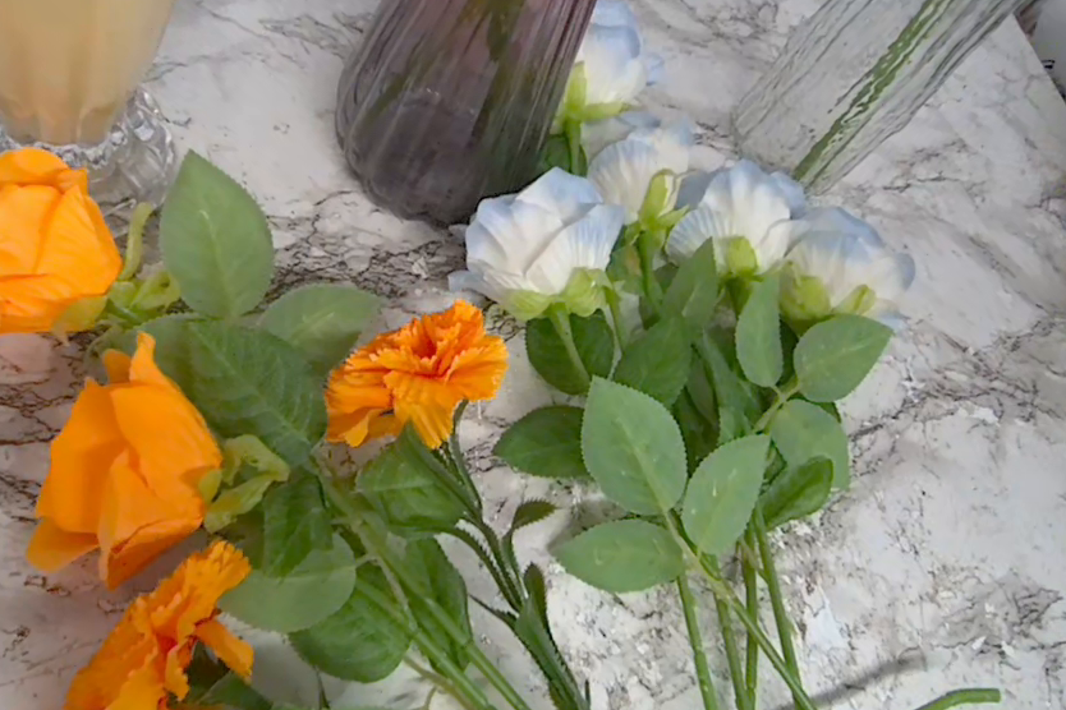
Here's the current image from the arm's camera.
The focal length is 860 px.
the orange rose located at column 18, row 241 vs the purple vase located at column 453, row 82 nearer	orange rose
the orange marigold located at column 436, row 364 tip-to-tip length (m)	0.06
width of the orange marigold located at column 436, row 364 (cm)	4
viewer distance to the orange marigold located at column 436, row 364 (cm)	30
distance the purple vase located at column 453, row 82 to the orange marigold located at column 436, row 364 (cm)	12
